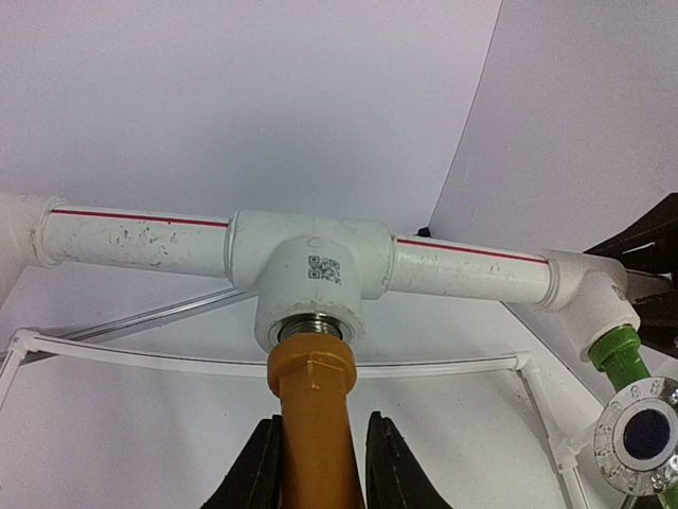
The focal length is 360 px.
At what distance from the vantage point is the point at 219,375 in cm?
49.6

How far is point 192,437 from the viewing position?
1.356 feet

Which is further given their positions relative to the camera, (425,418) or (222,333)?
(222,333)

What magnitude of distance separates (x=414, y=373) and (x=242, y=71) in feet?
1.696

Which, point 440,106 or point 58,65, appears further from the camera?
point 440,106

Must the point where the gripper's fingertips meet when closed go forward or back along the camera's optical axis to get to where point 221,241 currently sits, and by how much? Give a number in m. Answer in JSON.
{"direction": "forward", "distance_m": 0.040}

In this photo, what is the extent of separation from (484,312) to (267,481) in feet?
2.303

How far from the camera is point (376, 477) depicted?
0.070 metres

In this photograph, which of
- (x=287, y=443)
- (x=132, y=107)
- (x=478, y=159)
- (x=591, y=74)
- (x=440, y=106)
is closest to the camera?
(x=287, y=443)

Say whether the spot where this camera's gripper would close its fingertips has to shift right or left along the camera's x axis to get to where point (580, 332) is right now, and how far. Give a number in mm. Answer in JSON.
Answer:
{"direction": "right", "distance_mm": 120}

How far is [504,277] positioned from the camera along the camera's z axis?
0.488 feet

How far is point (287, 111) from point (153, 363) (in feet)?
1.400

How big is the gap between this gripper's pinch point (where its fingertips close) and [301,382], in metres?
0.017

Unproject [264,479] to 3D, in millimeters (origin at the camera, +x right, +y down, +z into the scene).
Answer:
(-14, 50, 66)

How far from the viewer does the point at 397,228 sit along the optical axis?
32.96 inches

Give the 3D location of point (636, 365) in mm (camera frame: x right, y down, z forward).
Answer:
(140, 54, 118)

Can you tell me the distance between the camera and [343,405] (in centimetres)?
9.5

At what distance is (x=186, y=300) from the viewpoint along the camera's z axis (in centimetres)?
59.5

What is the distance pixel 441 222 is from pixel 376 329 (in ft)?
1.214

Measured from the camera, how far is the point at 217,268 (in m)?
0.136

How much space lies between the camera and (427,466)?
0.429 metres

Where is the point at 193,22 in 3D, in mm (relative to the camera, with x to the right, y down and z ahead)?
(-161, -265, 348)

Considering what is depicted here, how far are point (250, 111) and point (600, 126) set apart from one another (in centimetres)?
57.4

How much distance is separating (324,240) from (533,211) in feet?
2.135

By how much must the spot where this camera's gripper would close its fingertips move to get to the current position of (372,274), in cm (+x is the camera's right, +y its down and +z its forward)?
(1.6, -4.2, 4.4)

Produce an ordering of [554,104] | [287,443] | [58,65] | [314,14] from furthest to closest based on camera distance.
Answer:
[554,104] → [314,14] → [58,65] → [287,443]

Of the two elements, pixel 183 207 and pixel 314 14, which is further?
pixel 183 207
